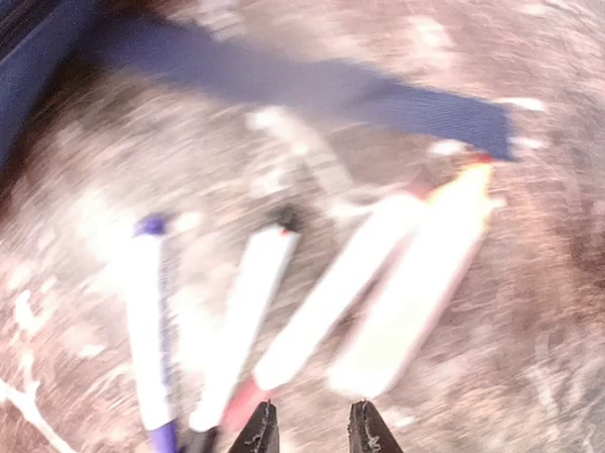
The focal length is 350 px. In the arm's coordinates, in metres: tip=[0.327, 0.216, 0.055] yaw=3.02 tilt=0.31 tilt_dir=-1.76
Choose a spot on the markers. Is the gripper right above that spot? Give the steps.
Markers: at (334, 293)
Going straight down, the gripper lands at: (313, 355)
Offset right in the image ~ 0.008 m
Offset up in the image ~ 0.029 m
Image right, in the arm's axes = (cos(yaw), sin(yaw)) = (cos(3.02), sin(3.02)) = (-0.993, 0.121)
Image up, in the arm's axes = (-sin(yaw), cos(yaw)) = (-0.121, -0.993)
Move = offset right * image right + offset up * image up = 0.008 * (-0.993, 0.121) + 0.029 * (-0.121, -0.993) = (-0.011, -0.028) m
Goal = tip + move = (0.327, 0.216) + (-0.011, -0.028) = (0.316, 0.188) m
Distance to move = sqrt((-0.011)**2 + (-0.028)**2) = 0.030 m
Lined up (within 0.02 m)? 0.030 >= 0.02, so no
